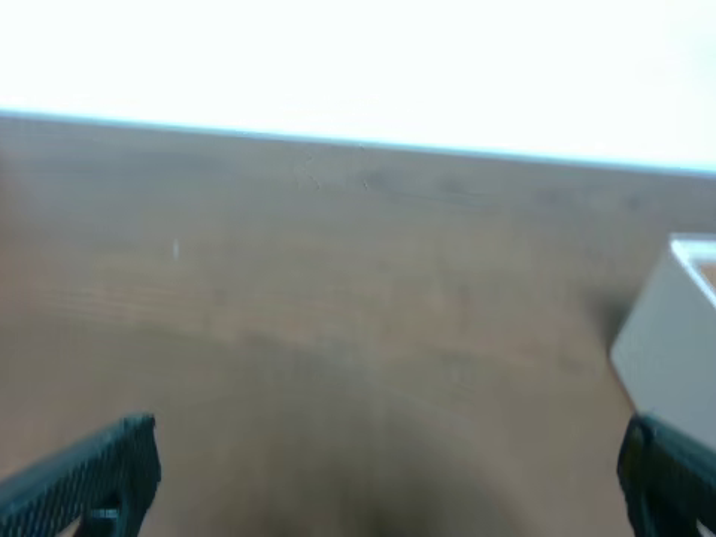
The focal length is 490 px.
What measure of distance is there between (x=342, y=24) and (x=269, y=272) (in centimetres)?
29.8

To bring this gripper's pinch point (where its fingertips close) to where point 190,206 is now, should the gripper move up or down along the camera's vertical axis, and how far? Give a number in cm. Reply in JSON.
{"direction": "up", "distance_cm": 9.3}

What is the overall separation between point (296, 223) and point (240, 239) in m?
0.06

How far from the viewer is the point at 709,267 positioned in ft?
0.92

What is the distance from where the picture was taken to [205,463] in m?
0.27

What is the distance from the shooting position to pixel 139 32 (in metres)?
0.55

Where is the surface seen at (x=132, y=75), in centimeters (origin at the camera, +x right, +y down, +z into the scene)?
(-26.8, -22.9, 58.6)

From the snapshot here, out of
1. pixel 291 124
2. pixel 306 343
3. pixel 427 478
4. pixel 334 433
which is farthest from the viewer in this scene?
pixel 291 124

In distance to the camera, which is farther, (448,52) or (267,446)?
(448,52)

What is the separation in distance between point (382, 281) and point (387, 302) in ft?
0.08

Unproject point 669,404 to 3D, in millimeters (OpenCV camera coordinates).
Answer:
(181, 79, 270)

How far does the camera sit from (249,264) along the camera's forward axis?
1.333 ft

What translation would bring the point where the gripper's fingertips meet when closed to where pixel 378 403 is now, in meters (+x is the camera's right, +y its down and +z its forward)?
(0.009, 0.051, 0.208)

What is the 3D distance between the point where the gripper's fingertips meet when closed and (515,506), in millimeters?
201

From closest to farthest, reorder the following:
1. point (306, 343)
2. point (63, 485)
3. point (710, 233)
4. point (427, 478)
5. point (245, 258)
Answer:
point (63, 485)
point (427, 478)
point (306, 343)
point (245, 258)
point (710, 233)

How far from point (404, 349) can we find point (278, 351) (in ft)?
0.29

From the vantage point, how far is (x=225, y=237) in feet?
1.43

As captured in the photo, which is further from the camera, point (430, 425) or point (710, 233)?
point (710, 233)

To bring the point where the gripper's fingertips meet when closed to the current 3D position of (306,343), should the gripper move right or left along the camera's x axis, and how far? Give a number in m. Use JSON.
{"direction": "left", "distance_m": 0.039}

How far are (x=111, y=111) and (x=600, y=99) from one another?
59.2cm

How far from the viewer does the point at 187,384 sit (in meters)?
0.31

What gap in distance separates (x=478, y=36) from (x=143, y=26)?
14.57 inches

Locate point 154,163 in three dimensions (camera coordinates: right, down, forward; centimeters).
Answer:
(-22.2, -11.5, 53.9)

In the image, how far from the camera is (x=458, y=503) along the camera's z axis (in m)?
0.26

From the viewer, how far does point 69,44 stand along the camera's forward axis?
22.49 inches

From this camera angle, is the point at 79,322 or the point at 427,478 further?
the point at 79,322

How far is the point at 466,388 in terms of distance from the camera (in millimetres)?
314
